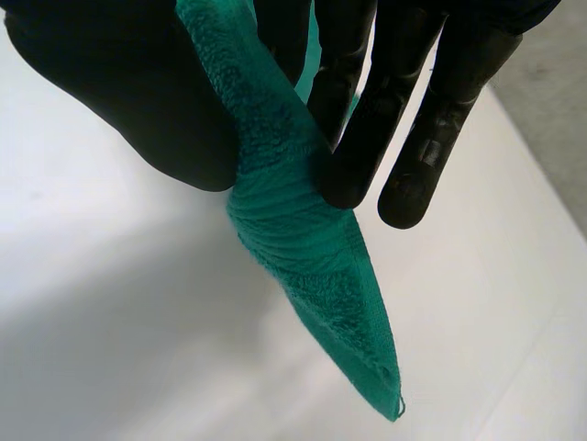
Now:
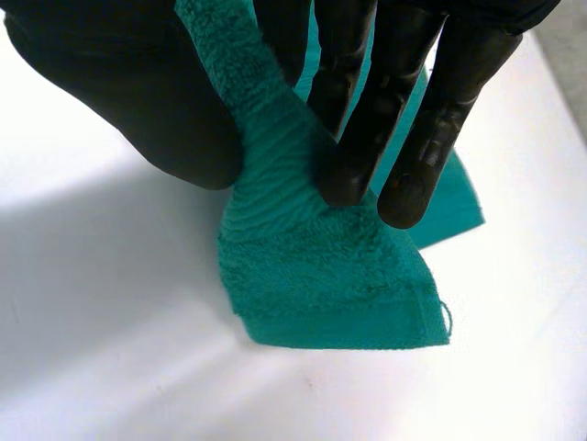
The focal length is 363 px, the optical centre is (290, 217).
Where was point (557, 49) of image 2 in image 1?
[510, 97]
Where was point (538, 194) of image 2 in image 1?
[505, 233]
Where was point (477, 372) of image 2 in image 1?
[453, 415]
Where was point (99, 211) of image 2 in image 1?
[84, 295]
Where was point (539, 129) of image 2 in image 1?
[501, 171]
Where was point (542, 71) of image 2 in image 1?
[500, 117]
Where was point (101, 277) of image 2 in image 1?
[86, 354]
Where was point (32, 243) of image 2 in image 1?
[24, 330]
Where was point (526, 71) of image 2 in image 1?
[483, 119]
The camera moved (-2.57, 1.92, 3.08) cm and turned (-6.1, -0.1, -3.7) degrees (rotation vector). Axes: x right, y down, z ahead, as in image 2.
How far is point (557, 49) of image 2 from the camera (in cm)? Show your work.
In image 1: (510, 97)
Lens distortion: small
Corrected for the turn = (510, 97) rotated by (6.1, 0.1, 3.7) degrees = (529, 68)
Disparity in x = 529 - 557 = -28 px
Pixels from centre = 529 - 290 = 239 px
Depth = (focal length · move right - pixels from centre · move ahead) / disparity = (363 · (-2.57) - 239 · 3.08) / (-28) = (-932.91 - 736.12) / (-28) = -1669.03 / (-28) = 59.6 cm
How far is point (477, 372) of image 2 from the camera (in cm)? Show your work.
In image 1: (453, 415)
Lens distortion: small
Corrected for the turn = (453, 415) rotated by (6.1, 0.1, 3.7) degrees = (434, 377)
Disparity in x = 434 - 477 = -43 px
Pixels from centre = 434 - 290 = 144 px
Depth = (focal length · move right - pixels from centre · move ahead) / disparity = (363 · (-2.57) - 144 · 3.08) / (-43) = (-932.91 - 443.52) / (-43) = -1376.43 / (-43) = 32.0 cm
